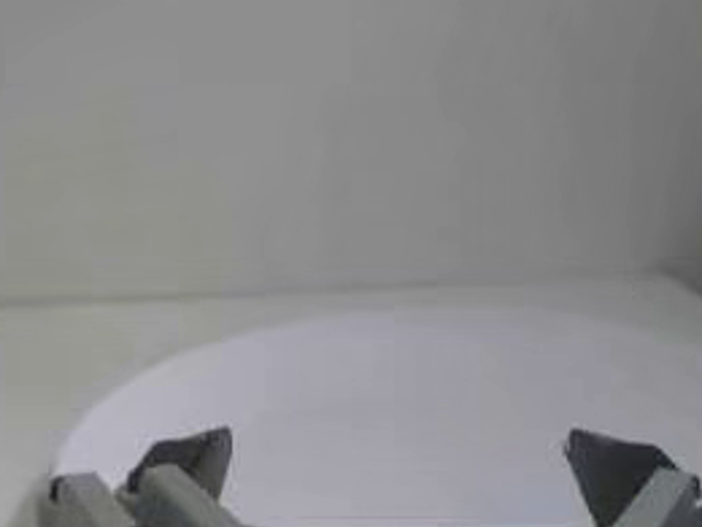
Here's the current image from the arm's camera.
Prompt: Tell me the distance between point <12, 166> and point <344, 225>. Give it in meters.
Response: 0.257 m.

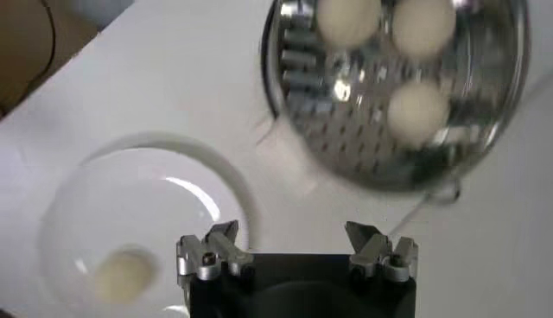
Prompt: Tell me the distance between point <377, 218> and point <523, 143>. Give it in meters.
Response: 0.355 m.

